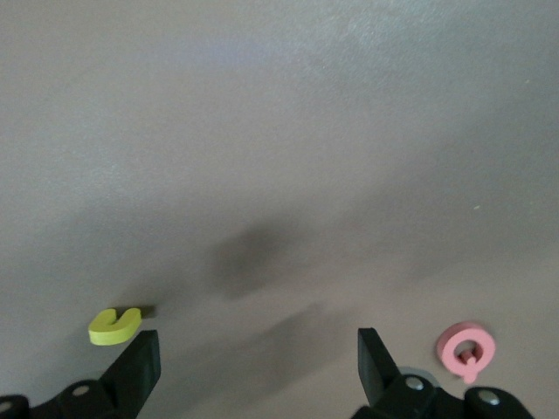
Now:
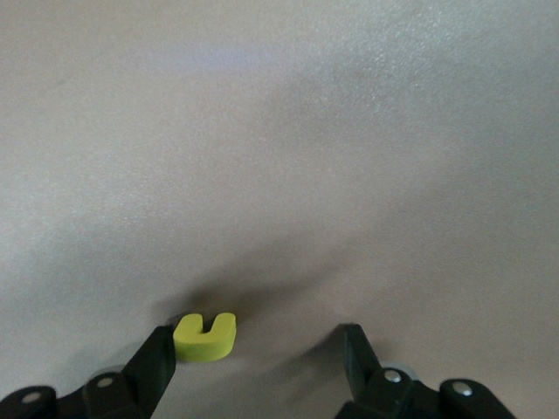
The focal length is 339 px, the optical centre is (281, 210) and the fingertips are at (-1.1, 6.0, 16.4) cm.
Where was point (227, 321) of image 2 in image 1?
[131, 315]
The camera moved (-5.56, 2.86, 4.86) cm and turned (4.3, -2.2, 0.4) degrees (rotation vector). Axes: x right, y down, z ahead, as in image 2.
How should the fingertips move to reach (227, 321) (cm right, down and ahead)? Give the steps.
Same point in image 1: (131, 315)
Lens distortion: small
Without the rotation = (131, 315) rotated by (-4.3, 2.2, -0.4) degrees = (143, 343)
Parallax in x = 143 - 227 = -84 px
Pixels from centre = 143 - 281 = -138 px
Depth = (focal length · move right - pixels from centre · move ahead) / parallax = (339 · (-5.56) - (-138) · 4.86) / (-84) = (-1884.84 - (-670.68)) / (-84) = -1214.16 / (-84) = 14.5 cm
Right of the camera = (x - centre x) · depth / focal length = (227 - 281) · 14.5 / 339 = -2.3 cm
Down from the camera = (y - centre y) · depth / focal length = (321 - 210) · 14.5 / 339 = 4.7 cm
From the fingertips = (right, down, depth) - fingertips = (-2.3, 4.7, 14.5) - (-1.1, 6.0, 16.4) = (-1.2, -1.3, -1.9) cm
Between the fingers? maybe
